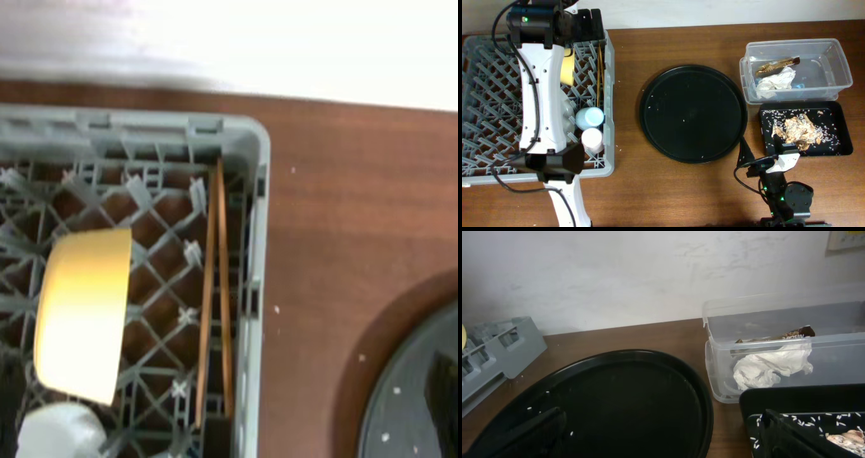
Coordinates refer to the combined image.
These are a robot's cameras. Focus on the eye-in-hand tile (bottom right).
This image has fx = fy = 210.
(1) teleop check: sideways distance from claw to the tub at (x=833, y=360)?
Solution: 22 centimeters right
